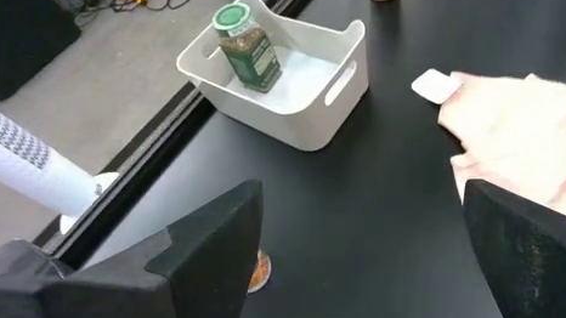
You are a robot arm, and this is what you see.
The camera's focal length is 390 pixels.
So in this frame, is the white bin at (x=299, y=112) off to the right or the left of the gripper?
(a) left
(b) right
a
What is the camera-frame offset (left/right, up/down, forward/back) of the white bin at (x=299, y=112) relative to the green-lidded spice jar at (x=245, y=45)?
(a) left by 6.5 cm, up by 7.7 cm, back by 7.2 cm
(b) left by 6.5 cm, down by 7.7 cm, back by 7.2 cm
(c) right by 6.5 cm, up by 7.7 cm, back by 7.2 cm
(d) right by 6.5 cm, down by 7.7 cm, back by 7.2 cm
d
